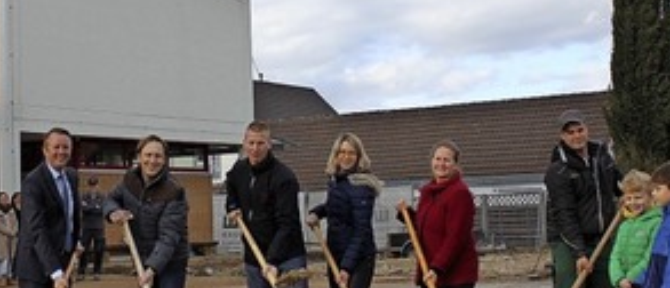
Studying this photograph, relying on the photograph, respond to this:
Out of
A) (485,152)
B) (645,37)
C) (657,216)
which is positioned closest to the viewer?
(657,216)

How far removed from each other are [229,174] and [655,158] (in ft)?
57.4

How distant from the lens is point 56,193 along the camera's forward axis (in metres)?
7.13

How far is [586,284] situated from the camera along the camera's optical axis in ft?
25.1

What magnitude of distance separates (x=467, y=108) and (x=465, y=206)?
33.1 metres

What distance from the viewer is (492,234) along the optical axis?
83.5 feet

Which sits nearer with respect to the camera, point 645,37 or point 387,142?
point 645,37

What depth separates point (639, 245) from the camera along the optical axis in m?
7.21

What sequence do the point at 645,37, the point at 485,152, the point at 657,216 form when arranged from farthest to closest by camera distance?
the point at 485,152
the point at 645,37
the point at 657,216

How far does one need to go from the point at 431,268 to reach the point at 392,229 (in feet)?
59.4

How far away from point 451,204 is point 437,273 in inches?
18.4

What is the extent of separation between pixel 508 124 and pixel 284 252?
1259 inches

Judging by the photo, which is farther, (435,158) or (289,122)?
(289,122)

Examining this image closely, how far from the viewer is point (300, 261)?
25.2 feet

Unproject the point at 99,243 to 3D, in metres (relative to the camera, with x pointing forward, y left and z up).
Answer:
(19.70, 4.11, -1.74)

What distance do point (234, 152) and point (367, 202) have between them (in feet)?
75.1

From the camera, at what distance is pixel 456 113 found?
133 feet

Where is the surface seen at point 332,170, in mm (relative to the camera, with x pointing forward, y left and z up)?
(7681, 18, -177)

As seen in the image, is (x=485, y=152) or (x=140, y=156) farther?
(x=485, y=152)

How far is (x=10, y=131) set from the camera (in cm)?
2021

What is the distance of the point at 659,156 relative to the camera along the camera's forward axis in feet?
78.0

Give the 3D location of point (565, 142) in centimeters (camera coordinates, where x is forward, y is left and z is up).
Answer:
(777, -154, 1)

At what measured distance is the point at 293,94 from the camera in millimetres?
57470
